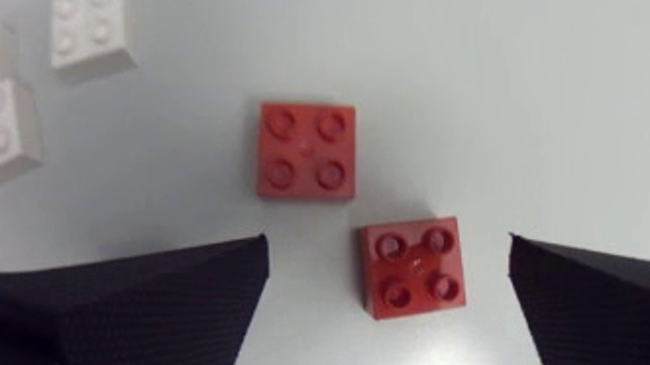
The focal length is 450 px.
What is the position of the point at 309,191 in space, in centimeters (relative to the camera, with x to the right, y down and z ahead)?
(-0.5, 0.3, 14.1)

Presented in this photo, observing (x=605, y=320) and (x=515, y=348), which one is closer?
(x=605, y=320)

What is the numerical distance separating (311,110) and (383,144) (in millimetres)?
34

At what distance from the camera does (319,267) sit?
0.517 ft

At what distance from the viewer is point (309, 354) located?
15.3 cm

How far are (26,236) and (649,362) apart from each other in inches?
7.63

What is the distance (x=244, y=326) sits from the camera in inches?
4.08

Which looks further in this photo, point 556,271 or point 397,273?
point 397,273

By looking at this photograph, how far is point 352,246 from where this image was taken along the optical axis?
0.160 m

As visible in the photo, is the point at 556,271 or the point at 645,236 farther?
the point at 645,236

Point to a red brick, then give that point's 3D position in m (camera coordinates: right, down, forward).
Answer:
[413,267], at (0.028, 0.028, 0.140)

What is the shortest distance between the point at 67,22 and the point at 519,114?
0.610ft

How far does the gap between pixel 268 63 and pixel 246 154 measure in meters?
0.036

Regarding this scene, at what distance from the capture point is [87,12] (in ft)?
0.471

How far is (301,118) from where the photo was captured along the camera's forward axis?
5.71 inches

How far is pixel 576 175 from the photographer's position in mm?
170

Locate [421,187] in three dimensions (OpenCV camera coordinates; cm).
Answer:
(3.6, 0.2, 16.5)

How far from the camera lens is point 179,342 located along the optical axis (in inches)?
2.88
